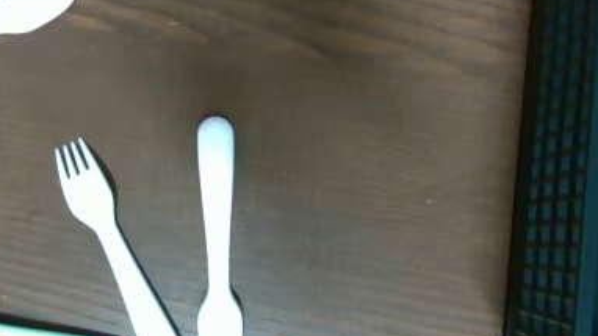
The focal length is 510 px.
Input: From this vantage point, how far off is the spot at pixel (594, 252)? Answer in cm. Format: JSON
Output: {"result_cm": 24.4}
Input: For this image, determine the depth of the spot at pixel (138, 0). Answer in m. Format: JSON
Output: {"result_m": 0.315}
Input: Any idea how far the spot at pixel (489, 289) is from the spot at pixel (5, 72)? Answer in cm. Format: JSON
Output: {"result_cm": 32.7}
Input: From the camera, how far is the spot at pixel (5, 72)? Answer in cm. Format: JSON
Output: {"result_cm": 29.9}
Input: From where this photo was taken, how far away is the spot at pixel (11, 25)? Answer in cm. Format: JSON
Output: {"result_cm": 30.2}
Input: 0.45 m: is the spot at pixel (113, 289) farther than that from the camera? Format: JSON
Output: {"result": false}
